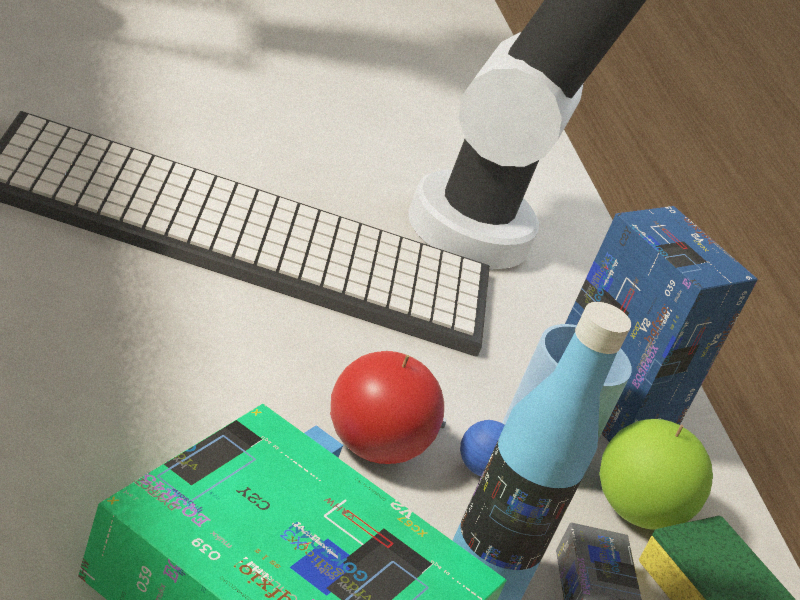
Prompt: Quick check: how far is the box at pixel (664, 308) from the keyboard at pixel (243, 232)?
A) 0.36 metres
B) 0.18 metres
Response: A

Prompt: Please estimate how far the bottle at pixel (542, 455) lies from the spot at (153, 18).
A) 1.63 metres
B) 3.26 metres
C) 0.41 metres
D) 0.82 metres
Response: D

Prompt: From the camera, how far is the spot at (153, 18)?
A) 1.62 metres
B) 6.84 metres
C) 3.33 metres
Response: A

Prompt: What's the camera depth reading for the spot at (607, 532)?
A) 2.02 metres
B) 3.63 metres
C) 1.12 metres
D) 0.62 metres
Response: C

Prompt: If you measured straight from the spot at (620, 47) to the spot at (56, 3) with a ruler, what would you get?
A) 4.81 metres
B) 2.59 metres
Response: B

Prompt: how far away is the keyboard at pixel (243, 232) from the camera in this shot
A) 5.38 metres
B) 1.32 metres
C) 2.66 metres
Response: B

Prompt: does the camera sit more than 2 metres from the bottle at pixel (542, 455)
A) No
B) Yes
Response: A

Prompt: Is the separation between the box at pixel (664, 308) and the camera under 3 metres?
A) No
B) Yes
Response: B

